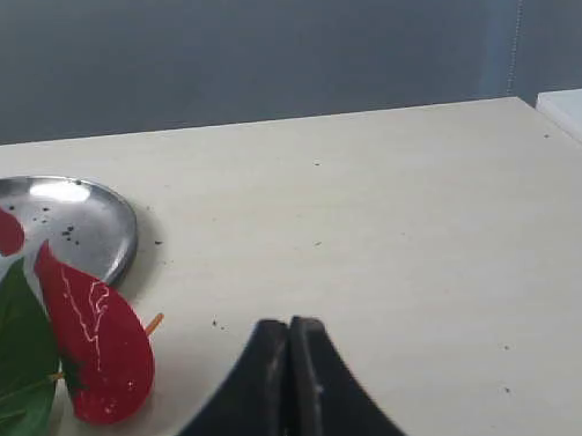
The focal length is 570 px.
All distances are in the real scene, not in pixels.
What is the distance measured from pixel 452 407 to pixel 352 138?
34.7cm

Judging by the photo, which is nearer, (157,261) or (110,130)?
(157,261)

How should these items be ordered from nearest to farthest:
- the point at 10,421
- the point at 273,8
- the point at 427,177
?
the point at 10,421 → the point at 427,177 → the point at 273,8

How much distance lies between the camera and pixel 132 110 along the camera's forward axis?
0.89m

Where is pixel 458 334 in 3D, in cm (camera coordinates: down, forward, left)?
(7.3, 36.1, -10.5)

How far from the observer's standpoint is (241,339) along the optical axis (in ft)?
1.21

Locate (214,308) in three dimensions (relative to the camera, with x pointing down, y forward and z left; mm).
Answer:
(62, 395, 53)

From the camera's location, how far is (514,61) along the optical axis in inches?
34.83

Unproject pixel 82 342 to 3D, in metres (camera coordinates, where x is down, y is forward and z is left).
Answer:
(0.066, 0.303, 0.109)

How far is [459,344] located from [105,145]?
444mm

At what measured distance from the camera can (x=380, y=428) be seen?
0.254 ft

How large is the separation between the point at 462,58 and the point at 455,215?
495 mm

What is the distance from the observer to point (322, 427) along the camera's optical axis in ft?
0.25

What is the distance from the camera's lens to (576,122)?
585 millimetres

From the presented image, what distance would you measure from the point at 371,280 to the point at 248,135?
278mm

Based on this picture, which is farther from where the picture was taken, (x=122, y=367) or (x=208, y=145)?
(x=208, y=145)

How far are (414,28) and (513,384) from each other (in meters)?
0.65

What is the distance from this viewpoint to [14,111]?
0.88 metres

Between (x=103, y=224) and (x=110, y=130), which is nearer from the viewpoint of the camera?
(x=103, y=224)

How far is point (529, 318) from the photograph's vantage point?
0.37 metres

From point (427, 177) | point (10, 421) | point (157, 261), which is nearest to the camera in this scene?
point (10, 421)

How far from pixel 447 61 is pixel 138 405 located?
2.423 ft

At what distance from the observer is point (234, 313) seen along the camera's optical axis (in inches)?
15.29
